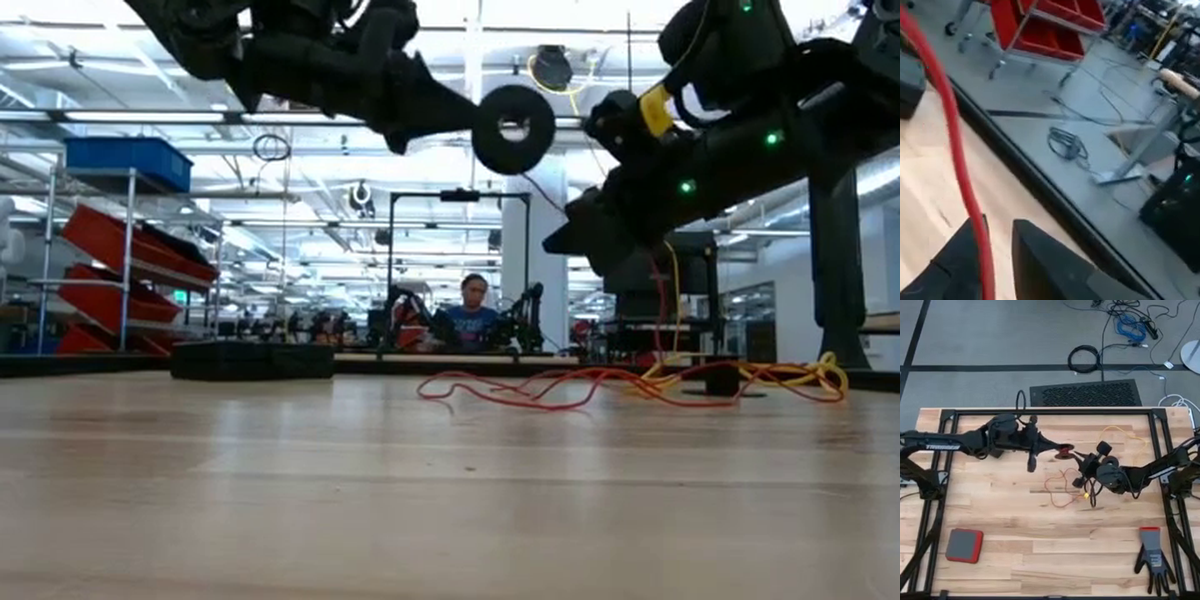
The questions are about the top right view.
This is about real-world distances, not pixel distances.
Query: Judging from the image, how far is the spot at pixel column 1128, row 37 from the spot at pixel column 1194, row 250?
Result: Looks like 364.9 centimeters.
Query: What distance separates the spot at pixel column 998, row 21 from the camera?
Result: Estimated at 301.5 centimeters.
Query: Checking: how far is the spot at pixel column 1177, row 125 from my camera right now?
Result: The camera is 253.7 centimeters from the spot at pixel column 1177, row 125.
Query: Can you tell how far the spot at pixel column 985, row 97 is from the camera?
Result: 256.4 centimeters, roughly.
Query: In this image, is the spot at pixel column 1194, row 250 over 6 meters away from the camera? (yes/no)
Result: No.
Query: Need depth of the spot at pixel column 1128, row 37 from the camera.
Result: About 529.8 centimeters from the camera.
